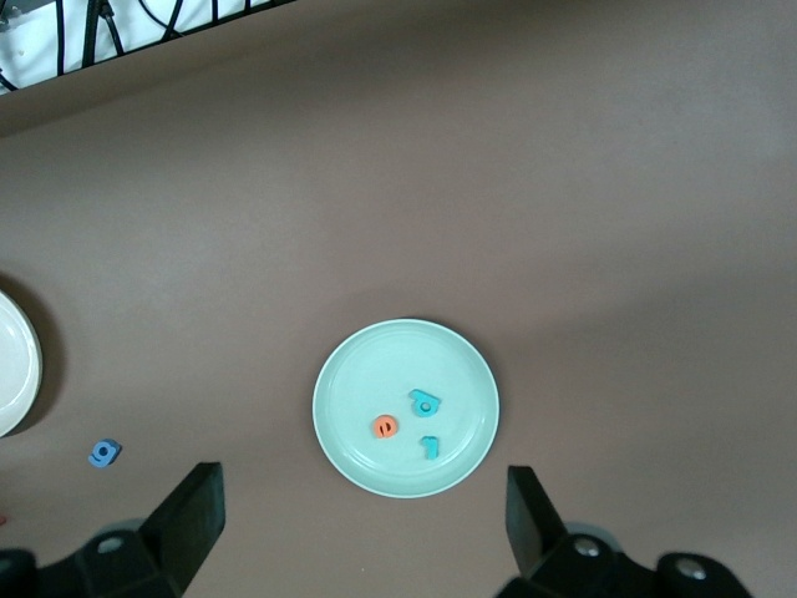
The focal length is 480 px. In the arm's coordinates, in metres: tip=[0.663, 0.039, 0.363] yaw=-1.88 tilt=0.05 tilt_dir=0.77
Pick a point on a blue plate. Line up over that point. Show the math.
Blue plate: pixel (414, 373)
Spot straight below the gripper: (402, 326)
Gap right in the image ≈ 0.012 m
Gap up in the image ≈ -0.054 m
Image right, in the arm's axes = (cos(yaw), sin(yaw)) = (cos(-1.88), sin(-1.88)) = (-0.304, -0.953)
Image up, in the arm's axes = (-sin(yaw), cos(yaw)) = (0.953, -0.304)
Move = gap right × image right + gap up × image up = 0.012 × (-0.304, -0.953) + (-0.054) × (0.953, -0.304) = (-0.055, 0.005) m
Target = tip + move = (0.663, 0.039) + (-0.055, 0.005) = (0.608, 0.044) m
Distance to move = √((-0.055)² + 0.005²) = 0.055 m
Lined up before the move (within 0.02 m)? 0.055 ≥ 0.02, so no
